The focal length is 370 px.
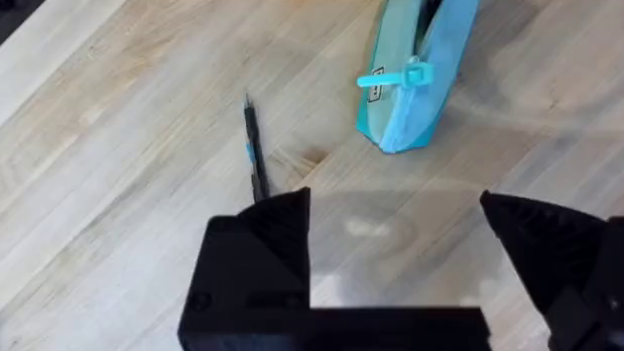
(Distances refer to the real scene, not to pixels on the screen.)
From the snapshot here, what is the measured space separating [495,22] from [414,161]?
17.0 centimetres

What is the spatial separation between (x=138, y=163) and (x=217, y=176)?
0.319ft

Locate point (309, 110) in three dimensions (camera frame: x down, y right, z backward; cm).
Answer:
(-7.1, -0.2, -40.4)

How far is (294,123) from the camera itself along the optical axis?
0.404 metres

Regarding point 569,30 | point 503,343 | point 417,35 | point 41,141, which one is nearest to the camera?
point 417,35

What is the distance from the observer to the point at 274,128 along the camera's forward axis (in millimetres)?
407

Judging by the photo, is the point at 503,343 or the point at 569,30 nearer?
the point at 503,343

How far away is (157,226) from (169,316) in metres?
0.098

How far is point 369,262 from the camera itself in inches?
14.64

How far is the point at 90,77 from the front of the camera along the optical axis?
450 mm

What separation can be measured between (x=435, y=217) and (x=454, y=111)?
11.1cm

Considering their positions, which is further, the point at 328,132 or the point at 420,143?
the point at 328,132

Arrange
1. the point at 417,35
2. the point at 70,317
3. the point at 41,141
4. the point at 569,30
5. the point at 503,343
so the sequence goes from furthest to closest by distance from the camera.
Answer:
the point at 41,141, the point at 70,317, the point at 569,30, the point at 503,343, the point at 417,35

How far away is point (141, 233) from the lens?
1.352 feet

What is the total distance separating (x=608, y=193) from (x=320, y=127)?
0.939ft

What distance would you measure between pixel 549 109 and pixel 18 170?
0.602m

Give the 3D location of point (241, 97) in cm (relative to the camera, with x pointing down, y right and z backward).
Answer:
(-8.9, -8.0, -41.8)

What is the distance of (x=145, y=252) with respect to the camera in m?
0.408

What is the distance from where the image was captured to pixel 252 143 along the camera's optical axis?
0.402 metres

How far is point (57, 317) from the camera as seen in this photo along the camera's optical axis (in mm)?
412

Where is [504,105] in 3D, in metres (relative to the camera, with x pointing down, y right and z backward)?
(-0.071, 0.196, -0.374)

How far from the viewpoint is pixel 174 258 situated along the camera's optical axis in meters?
0.402

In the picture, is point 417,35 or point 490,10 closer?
point 417,35
